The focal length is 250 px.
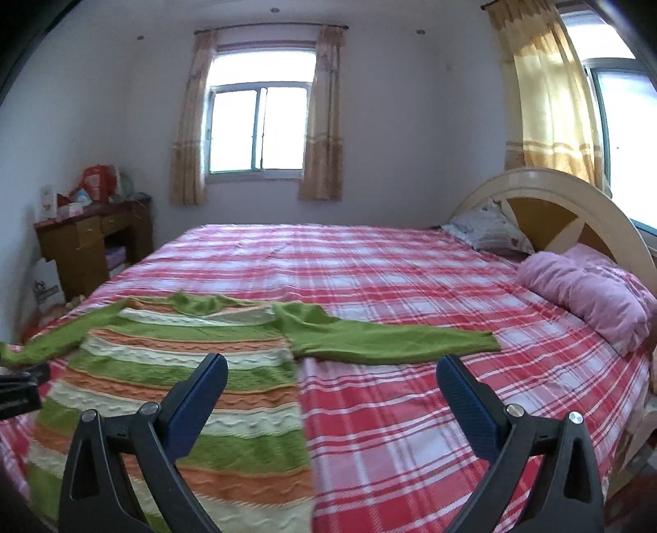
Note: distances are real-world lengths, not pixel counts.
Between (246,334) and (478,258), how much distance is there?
1.041 m

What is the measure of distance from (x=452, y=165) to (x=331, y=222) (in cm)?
130.2

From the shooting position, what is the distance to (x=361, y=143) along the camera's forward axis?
2117 millimetres

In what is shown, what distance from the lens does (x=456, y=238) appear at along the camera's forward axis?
54.18 inches

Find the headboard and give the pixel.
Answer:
(575, 205)

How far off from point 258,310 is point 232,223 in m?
1.997

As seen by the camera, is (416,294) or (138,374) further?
(416,294)

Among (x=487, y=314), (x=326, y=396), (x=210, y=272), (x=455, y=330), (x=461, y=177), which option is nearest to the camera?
(x=326, y=396)

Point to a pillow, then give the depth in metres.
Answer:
[489, 230], 1.160 metres

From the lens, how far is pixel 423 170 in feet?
7.451

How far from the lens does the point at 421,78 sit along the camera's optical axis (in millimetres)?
1910

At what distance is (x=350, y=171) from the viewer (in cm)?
220.6

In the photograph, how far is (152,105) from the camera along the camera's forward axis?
1.606 metres

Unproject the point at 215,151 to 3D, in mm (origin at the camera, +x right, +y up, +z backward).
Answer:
(-1110, 1260, -2017)

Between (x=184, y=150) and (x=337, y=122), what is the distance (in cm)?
141.5

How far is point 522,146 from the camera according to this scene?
3.452 feet

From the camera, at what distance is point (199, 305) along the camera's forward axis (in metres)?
0.511

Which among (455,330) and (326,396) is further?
(455,330)

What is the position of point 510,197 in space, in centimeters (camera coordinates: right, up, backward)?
(113.5, 53.2, -123.1)
